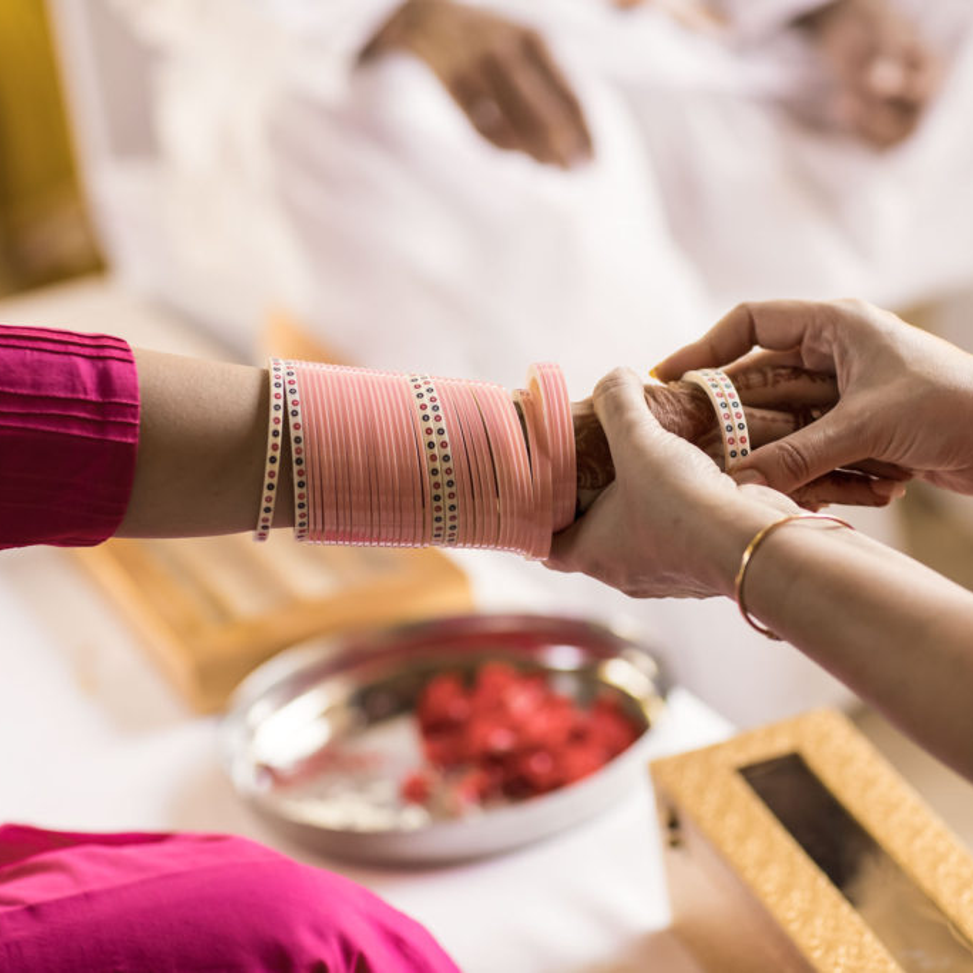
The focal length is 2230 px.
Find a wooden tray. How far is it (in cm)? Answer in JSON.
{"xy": [261, 599], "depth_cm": 130.6}
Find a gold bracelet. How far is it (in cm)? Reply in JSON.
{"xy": [752, 550], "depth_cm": 74.1}
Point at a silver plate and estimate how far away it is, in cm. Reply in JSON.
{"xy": [366, 734], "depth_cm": 121.2}
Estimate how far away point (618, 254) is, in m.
1.363
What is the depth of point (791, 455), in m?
0.869
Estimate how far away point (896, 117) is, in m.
1.526
